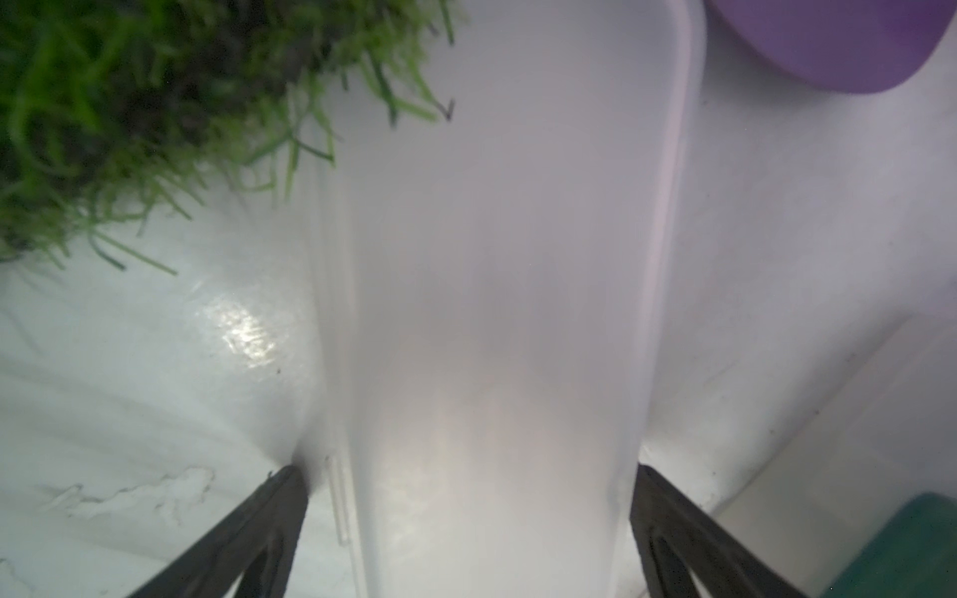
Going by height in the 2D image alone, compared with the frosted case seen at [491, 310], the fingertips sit lower.
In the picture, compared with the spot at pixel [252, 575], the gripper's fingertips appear higher.
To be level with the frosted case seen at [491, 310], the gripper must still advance 1.3 centimetres.
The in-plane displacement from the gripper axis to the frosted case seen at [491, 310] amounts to 0.5 centimetres to the right and 4.5 centimetres up.
